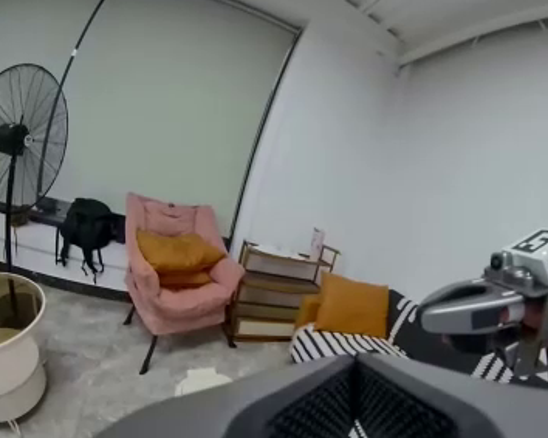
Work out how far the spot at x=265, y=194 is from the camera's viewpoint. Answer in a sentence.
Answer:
I'd estimate 1.91 metres.
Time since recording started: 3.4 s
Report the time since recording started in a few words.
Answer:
3.4 seconds
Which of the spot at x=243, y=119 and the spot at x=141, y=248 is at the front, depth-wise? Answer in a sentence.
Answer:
That's the spot at x=141, y=248.
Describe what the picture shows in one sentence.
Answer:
A wide-angle view of a room with a pink armchair, a small wooden shelf, a large black fan, a backpack and a sofa with a mustard cushion, with parts of a gripper in the foreground.
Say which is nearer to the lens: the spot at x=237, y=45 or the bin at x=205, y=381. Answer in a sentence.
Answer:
That would be the bin at x=205, y=381.
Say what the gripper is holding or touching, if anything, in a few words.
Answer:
Nothing visible.
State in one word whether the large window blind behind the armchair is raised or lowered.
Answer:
Lowered
